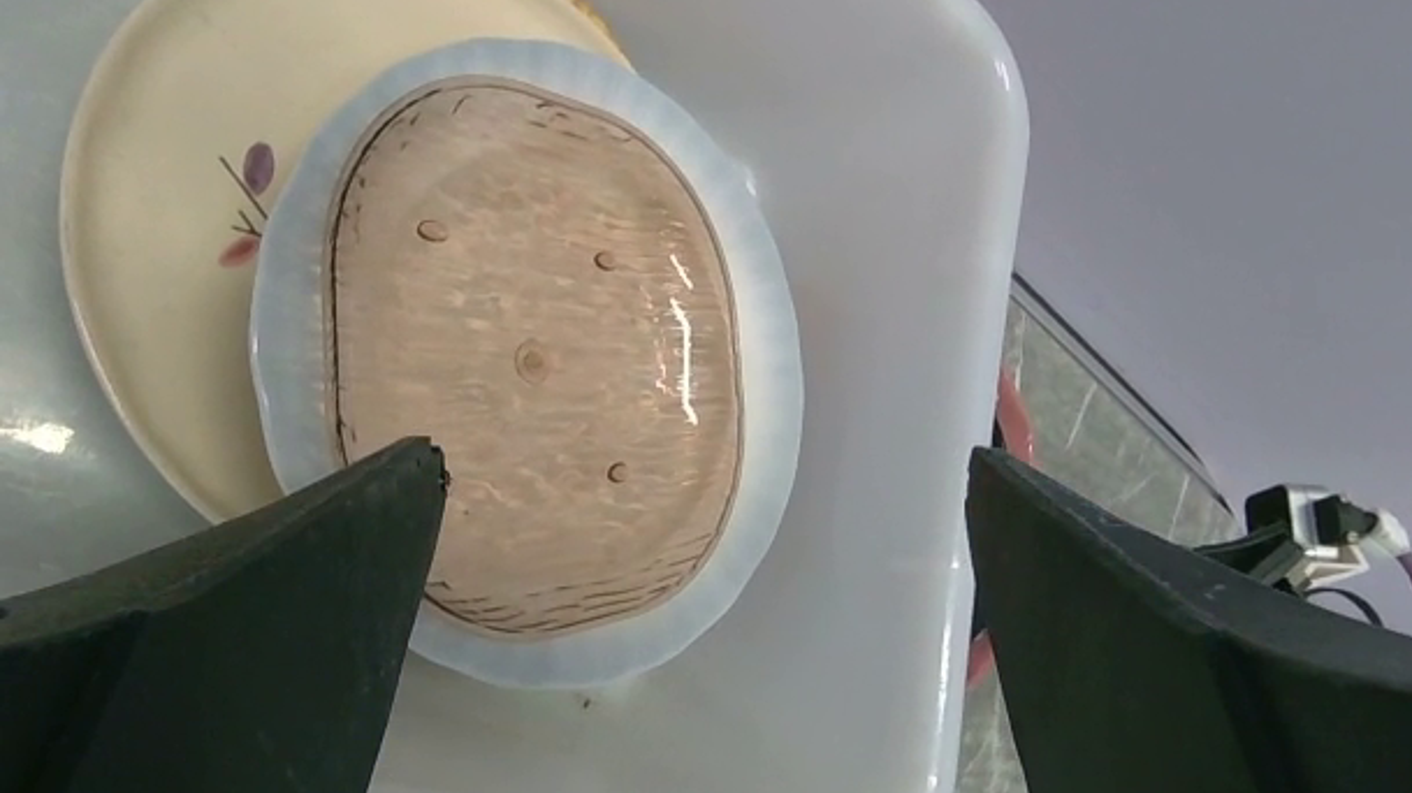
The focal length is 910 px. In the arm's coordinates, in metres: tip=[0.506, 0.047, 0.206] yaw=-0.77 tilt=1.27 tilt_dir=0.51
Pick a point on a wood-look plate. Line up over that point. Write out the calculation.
Wood-look plate: at (536, 376)
Going straight down, the gripper lands at: (370, 519)
Offset right in the image: about 0.030 m
Offset up in the image: about 0.041 m
Image right, in the arm's axes = (cos(yaw), sin(yaw)) = (cos(-0.77), sin(-0.77)) = (0.718, -0.696)
Image up, in the arm's axes = (-sin(yaw), cos(yaw)) = (0.696, 0.718)
Move = offset right * image right + offset up * image up = 0.030 * (0.718, -0.696) + 0.041 * (0.696, 0.718) = (0.050, 0.009) m
Target = tip + move = (0.506, 0.047) + (0.050, 0.009) = (0.556, 0.056) m
Distance to move = sqrt(0.050^2 + 0.009^2) = 0.051 m
Lined up already (within 0.02 m)? 0.051 >= 0.02, so no
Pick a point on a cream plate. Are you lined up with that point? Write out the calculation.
Cream plate: at (188, 142)
Going straight down, the gripper lands at: (370, 519)
Offset right in the image: about -0.061 m
Offset up in the image: about 0.094 m
Image right, in the arm's axes = (cos(yaw), sin(yaw)) = (cos(-0.77), sin(-0.77)) = (0.718, -0.696)
Image up, in the arm's axes = (-sin(yaw), cos(yaw)) = (0.696, 0.718)
Move = offset right * image right + offset up * image up = -0.061 * (0.718, -0.696) + 0.094 * (0.696, 0.718) = (0.022, 0.110) m
Target = tip + move = (0.506, 0.047) + (0.022, 0.110) = (0.528, 0.157) m
Distance to move = sqrt(0.022^2 + 0.110^2) = 0.112 m
Lined up (within 0.02 m)? 0.112 >= 0.02, so no
